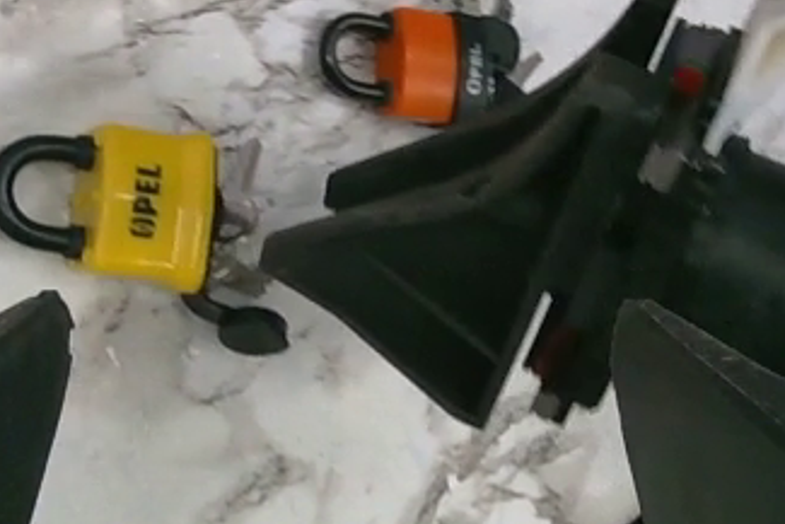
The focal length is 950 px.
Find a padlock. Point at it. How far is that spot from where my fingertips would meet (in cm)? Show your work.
Where the fingertips would meet: at (340, 324), depth ≈ 14.9 cm
Padlock: at (146, 206), depth ≈ 27.4 cm
Ahead = object depth - fingertip depth = 27.4 - 14.9 = 12.5 cm
Right of the fingertips ≈ -6.2 cm
Down from the fingertips ≈ -1.8 cm
Straight-line distance = √(ahead² + right² + down²) = √(12.5² + (-6.2)² + (-1.8)²) = 14.1 cm
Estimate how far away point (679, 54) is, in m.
0.215
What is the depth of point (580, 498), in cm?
45.2
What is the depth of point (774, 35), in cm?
19.4
